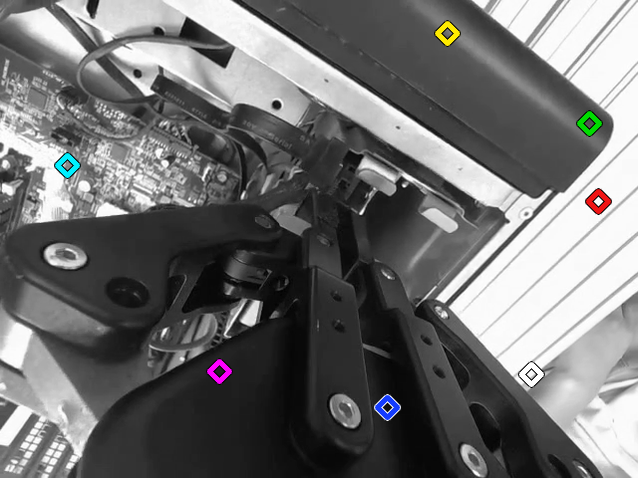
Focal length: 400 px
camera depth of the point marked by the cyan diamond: 28.5 centimetres.
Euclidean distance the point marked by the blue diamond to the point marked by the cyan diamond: 29.8 centimetres.
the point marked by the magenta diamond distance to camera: 6.8 centimetres.
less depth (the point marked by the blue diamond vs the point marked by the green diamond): The point marked by the blue diamond.
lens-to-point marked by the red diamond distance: 33.6 centimetres.
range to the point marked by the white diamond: 44.6 centimetres.
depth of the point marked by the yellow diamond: 11.8 centimetres.
